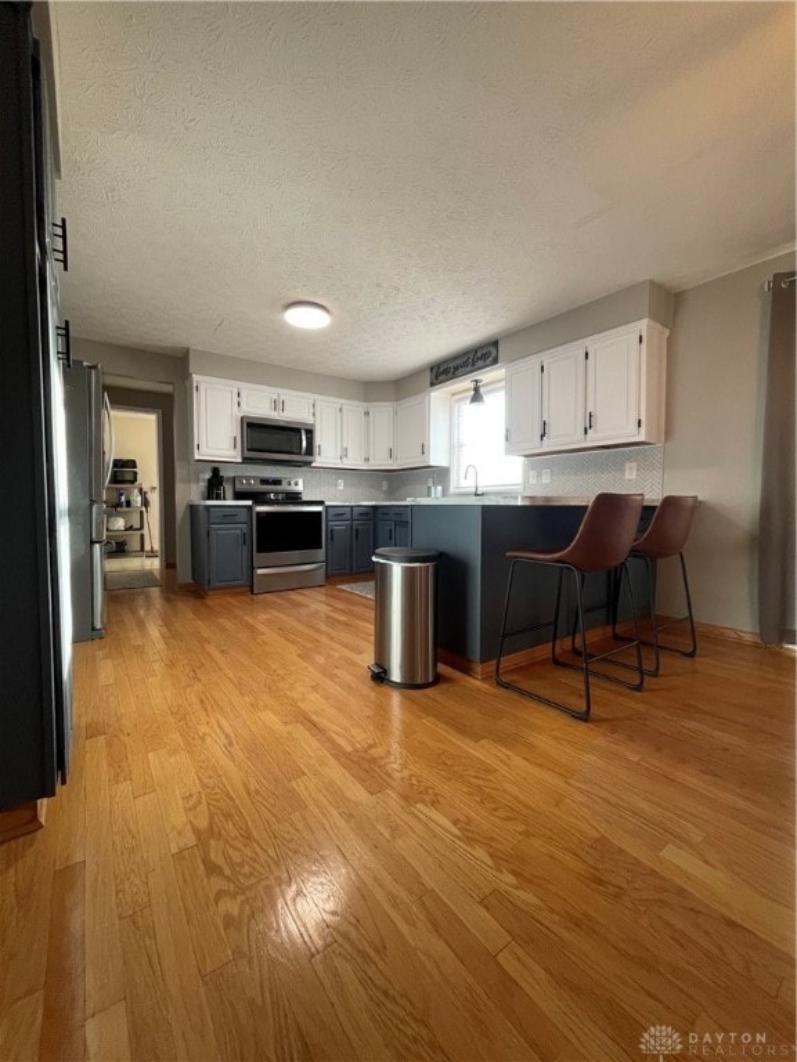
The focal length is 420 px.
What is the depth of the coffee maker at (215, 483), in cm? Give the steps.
Opposite edges: (216, 466), (216, 500)
Physical size ≈ 38.2 cm
Apparent size = 500 - 466 = 34 px
Distance from the camera = focal length · physical size / apparent size = 420 · 38.2 / 34 = 471.9 cm
